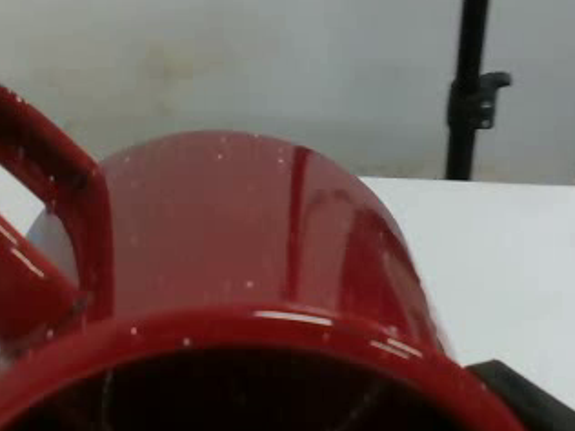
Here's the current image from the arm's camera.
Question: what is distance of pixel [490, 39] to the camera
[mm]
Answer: 1072 mm.

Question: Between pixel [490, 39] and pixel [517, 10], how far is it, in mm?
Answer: 40 mm.

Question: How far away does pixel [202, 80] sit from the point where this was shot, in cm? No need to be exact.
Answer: 114 cm.

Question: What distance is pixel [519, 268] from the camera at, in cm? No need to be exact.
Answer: 60 cm.

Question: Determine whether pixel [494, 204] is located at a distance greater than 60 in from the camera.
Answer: No.

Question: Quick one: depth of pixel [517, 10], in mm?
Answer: 1046 mm.

